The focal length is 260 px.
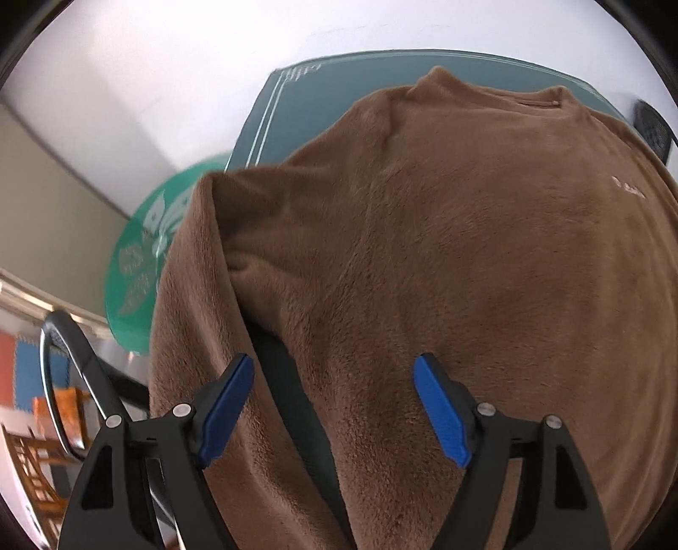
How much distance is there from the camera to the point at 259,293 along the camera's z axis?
14.5 cm

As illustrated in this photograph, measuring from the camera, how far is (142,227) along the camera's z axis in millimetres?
563

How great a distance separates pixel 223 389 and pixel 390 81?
1.253ft

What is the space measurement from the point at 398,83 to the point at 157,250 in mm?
591

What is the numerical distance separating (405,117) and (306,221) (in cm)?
14.6

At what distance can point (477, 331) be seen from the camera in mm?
125

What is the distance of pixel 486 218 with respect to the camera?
0.486 ft

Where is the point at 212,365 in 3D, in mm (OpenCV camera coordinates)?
(-70, 43, 128)

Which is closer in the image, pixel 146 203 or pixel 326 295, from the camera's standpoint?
pixel 326 295

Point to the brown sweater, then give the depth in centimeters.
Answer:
(466, 254), 14.2 centimeters

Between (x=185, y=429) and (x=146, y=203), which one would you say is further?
(x=146, y=203)

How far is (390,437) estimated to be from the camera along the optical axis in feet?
0.371

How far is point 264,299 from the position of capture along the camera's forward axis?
0.145 metres

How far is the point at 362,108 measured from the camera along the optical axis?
0.204 metres

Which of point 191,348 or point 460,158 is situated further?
point 460,158

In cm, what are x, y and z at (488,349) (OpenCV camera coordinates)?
(8.0, 3.3, 11.9)

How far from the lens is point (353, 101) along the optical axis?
25.7cm

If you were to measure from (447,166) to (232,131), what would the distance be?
595mm
